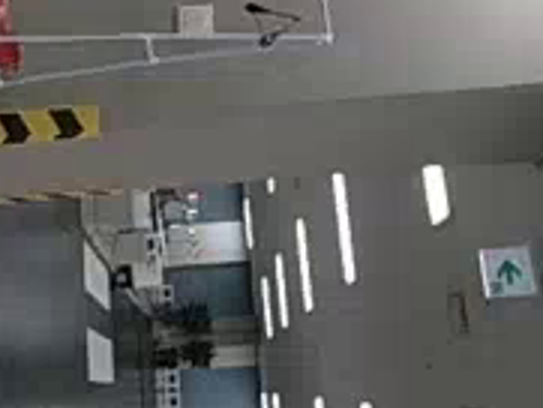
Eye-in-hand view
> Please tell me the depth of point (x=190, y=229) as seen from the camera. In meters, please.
10.41
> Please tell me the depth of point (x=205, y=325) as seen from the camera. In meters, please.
10.64
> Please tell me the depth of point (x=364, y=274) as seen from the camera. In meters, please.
6.24
